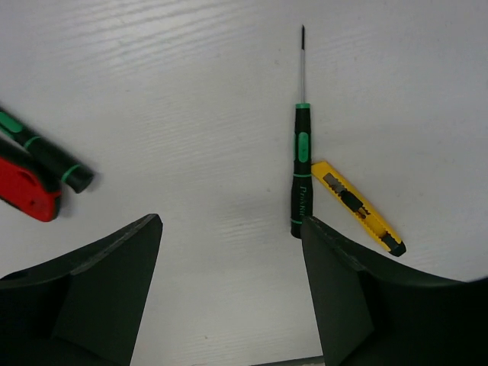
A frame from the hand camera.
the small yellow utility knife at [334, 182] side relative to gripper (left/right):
Right.
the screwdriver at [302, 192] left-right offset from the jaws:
5.0 centimetres to the right.
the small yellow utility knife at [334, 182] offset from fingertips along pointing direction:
6.0 centimetres.
